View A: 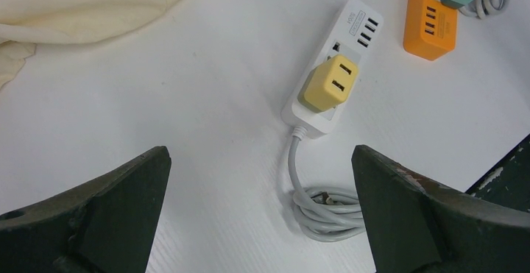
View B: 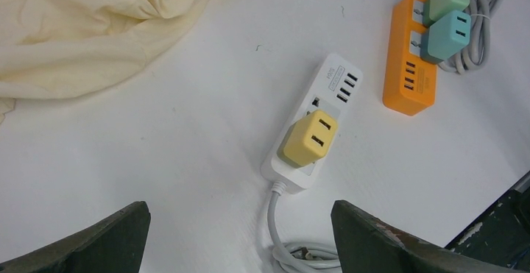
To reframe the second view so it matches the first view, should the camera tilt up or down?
down
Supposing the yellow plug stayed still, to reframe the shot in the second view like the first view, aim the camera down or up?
down
